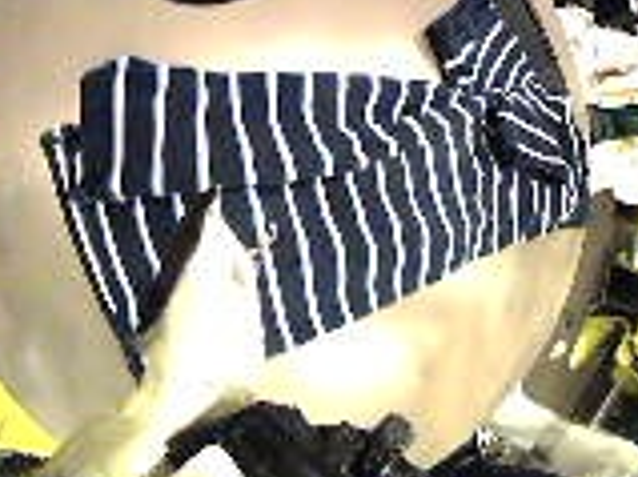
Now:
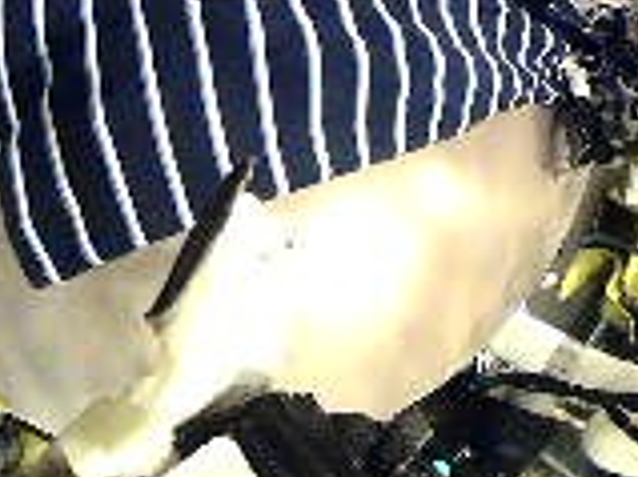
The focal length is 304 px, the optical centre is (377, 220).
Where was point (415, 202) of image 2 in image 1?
[419, 327]
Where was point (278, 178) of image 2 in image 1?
[328, 328]
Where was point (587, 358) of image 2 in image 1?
[573, 437]
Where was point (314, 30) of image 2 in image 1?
[353, 231]
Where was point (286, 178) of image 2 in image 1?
[333, 328]
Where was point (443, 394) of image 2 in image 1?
[445, 466]
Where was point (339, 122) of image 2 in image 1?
[368, 289]
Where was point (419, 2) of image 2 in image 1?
[425, 191]
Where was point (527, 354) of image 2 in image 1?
[521, 432]
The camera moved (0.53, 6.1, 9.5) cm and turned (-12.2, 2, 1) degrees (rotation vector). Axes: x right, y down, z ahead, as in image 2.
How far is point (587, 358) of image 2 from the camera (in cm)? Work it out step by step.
Match in image 1: (573, 437)
Lens distortion: too large to triangulate
Depth by eye ≈ 38.7 cm
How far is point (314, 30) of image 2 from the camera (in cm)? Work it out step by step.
Match in image 1: (353, 231)
Lens distortion: too large to triangulate
Depth by eye ≈ 14.7 cm
